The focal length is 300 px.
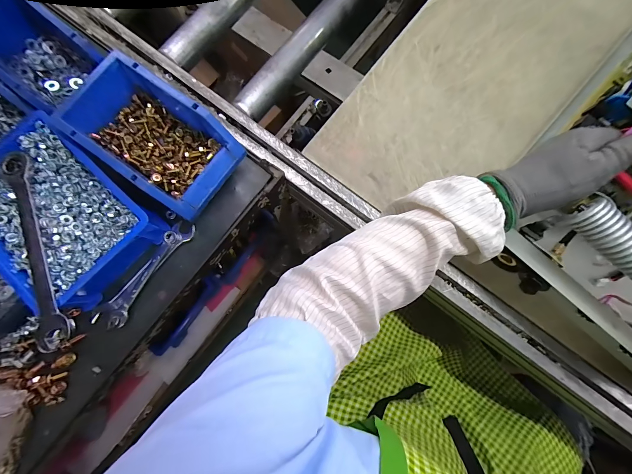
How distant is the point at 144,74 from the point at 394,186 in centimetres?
33.1

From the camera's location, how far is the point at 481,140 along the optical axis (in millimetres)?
422

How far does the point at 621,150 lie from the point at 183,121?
46.2 cm

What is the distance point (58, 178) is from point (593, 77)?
71.7 centimetres

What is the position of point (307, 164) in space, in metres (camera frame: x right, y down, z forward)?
(-0.011, -0.100, 0.413)

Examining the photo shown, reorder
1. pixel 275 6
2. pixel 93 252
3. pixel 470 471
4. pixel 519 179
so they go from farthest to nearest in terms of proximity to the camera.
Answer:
pixel 275 6 > pixel 470 471 > pixel 93 252 > pixel 519 179

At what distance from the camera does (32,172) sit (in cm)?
33.9

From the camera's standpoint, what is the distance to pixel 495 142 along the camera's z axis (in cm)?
42.2

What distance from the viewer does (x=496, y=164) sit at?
41.2 centimetres

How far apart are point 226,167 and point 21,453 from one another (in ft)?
1.294

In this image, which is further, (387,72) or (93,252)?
(387,72)

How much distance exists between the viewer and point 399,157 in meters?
0.416

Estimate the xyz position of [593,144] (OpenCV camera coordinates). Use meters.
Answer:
(0.248, -0.083, 0.266)

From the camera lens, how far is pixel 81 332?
35.4cm

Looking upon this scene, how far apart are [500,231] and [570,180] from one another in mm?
71

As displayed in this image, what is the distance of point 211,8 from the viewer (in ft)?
1.544

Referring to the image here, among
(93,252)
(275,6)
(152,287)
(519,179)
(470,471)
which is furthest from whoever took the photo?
(275,6)

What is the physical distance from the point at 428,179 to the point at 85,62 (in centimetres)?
49.1

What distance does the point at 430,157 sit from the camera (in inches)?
16.36

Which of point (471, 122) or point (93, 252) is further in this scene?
point (471, 122)

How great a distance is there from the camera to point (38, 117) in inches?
13.36

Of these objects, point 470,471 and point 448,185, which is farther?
point 470,471

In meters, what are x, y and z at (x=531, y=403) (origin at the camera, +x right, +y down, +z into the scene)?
(0.376, 0.289, 0.517)
